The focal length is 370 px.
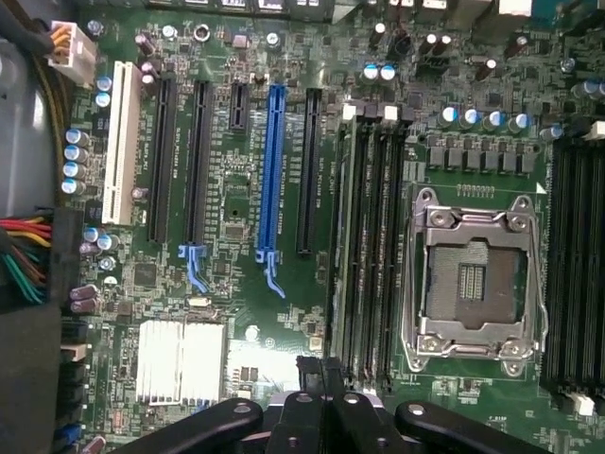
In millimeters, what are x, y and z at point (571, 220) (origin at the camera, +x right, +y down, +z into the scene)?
(152, -6, 208)

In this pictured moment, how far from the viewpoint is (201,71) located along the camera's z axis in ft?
0.685

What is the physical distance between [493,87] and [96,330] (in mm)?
263

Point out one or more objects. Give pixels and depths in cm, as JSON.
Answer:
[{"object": "socket", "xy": [468, 278], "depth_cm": 20.7}]

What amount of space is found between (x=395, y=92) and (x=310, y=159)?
0.063 m

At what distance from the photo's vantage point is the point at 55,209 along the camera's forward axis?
0.604 ft

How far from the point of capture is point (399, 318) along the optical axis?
0.678ft

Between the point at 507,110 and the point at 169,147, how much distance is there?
19.3 cm

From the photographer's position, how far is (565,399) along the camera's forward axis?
0.196 metres

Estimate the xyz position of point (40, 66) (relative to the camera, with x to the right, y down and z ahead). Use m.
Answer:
(-0.129, -0.081, 0.182)

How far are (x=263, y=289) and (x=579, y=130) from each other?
0.618ft

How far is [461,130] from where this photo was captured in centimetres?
21.1

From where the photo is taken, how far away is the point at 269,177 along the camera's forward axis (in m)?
0.204

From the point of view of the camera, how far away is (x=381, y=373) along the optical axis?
205mm

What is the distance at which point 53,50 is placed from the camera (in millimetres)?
171
